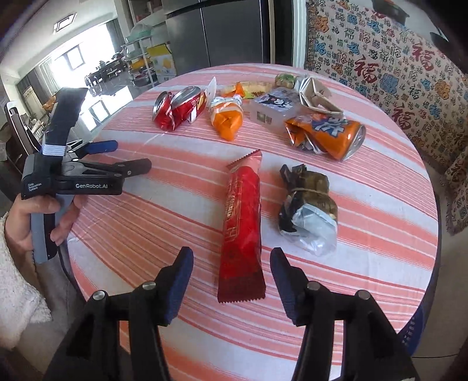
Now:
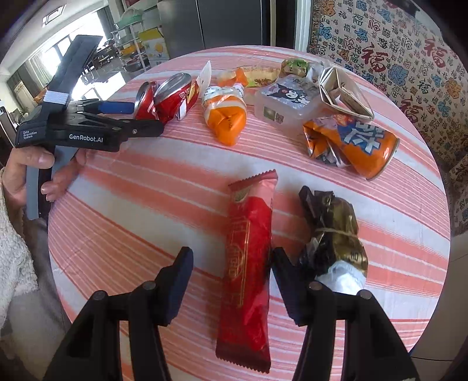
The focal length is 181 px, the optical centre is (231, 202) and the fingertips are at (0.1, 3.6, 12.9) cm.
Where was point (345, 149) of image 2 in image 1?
[316, 135]
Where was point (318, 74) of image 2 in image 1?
[301, 84]
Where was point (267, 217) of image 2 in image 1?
[255, 180]
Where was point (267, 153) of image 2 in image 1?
[259, 145]
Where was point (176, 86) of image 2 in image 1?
[188, 96]
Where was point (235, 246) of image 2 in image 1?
[231, 197]
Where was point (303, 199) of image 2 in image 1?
[282, 173]
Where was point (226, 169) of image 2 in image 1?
[226, 156]
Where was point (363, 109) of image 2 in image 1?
[334, 107]
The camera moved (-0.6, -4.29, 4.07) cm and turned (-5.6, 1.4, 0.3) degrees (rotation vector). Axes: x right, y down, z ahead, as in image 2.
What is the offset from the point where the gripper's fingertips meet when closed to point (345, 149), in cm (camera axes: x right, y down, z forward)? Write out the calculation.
Same point in image 1: (316, 135)
Lens distortion: too large to triangulate
Estimated depth ≈ 11.9 cm
Right of the camera ≈ 9.1 cm
Down from the camera ≈ -4.2 cm
Offset = (right, down, depth) − fingertips = (9.1, -4.2, 11.9) − (0.1, 3.6, 12.9) = (9.0, -7.8, -1.0) cm
Would closing now pinch that exact spot? no
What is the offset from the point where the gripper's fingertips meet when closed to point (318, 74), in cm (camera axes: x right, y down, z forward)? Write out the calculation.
Same point in image 1: (301, 84)
Lens distortion: too large to triangulate
Estimated depth ≈ 17.7 cm
Right of the camera ≈ 11.8 cm
Down from the camera ≈ -17.3 cm
Offset = (right, down, depth) − fingertips = (11.8, -17.3, 17.7) − (0.1, 3.6, 12.9) = (11.7, -20.9, 4.8) cm
Would closing now pinch that exact spot? no
